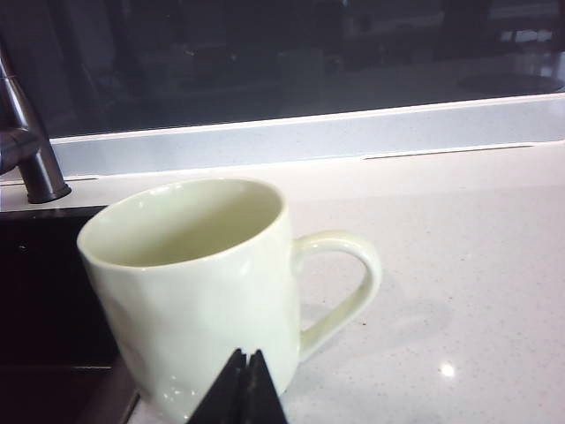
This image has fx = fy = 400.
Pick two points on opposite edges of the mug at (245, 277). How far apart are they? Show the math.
Real size ≈ 10.4 cm
Opposite edges: (113, 333), (349, 234)
Size in pixels = √((349 − 113)² + (333 − 234)²) = 256 px
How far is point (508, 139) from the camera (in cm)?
46.7
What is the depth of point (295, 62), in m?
0.476
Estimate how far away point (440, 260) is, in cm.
28.2
